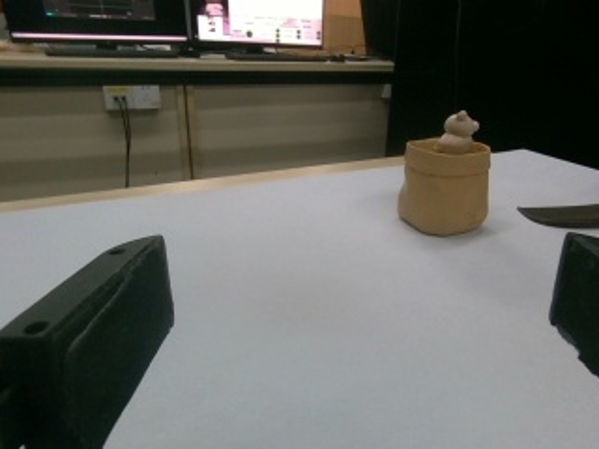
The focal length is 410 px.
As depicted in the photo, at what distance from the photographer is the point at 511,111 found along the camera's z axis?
116.6cm

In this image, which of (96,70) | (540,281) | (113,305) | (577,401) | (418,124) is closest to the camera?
(113,305)

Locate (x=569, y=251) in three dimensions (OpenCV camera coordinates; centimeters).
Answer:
(5.6, 0.6, 8.1)

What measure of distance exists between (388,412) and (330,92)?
1.604 meters

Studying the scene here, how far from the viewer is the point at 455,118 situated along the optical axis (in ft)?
1.240

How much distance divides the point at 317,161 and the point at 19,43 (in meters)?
1.195

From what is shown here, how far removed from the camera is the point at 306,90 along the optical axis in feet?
5.333

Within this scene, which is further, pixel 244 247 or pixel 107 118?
pixel 107 118

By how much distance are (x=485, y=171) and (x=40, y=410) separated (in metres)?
0.369

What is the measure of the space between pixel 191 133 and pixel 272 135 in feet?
1.041

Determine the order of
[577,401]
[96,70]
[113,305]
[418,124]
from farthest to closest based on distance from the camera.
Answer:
[418,124], [96,70], [577,401], [113,305]

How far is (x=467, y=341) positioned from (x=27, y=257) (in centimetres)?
32.5

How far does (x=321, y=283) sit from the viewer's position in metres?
0.297

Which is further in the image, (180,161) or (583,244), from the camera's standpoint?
(180,161)

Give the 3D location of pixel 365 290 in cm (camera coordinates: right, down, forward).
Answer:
(4.8, 4.7, 28.8)

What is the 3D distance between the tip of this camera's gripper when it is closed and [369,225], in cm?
28.0

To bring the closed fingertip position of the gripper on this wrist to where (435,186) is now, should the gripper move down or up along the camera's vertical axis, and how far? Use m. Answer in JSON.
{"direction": "up", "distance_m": 0.041}

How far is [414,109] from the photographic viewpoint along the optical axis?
147.5 centimetres

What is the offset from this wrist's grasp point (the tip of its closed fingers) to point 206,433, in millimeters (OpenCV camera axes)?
(-57, 86, 72)

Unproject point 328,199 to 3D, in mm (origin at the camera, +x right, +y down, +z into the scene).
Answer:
(33, -28, 450)

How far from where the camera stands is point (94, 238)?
1.157 ft

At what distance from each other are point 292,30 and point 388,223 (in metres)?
1.741

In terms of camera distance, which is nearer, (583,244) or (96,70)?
(583,244)

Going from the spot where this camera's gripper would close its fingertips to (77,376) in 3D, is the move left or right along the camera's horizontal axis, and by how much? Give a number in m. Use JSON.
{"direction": "left", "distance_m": 0.048}

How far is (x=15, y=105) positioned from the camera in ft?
4.194

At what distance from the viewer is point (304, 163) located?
69.45 inches

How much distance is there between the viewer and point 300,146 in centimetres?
172.3
